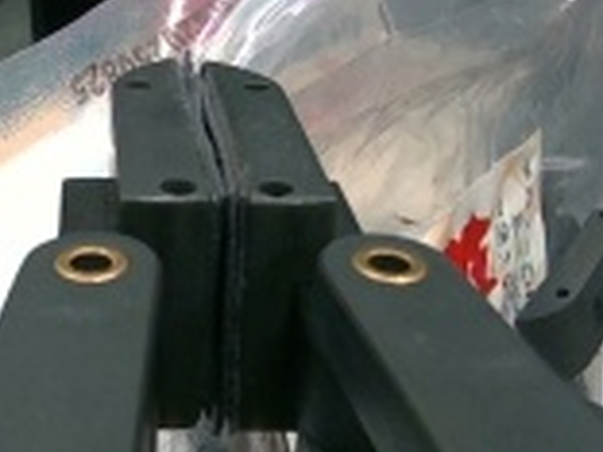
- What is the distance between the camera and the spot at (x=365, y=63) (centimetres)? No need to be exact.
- 16 cm.
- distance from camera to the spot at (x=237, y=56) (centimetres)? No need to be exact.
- 14 cm.
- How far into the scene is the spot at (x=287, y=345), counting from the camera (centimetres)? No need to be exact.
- 9 cm.
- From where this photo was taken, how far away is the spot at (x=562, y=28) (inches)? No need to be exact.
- 8 in.
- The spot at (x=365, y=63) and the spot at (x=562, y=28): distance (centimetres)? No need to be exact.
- 6 cm.
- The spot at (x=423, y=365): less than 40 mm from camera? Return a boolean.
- False
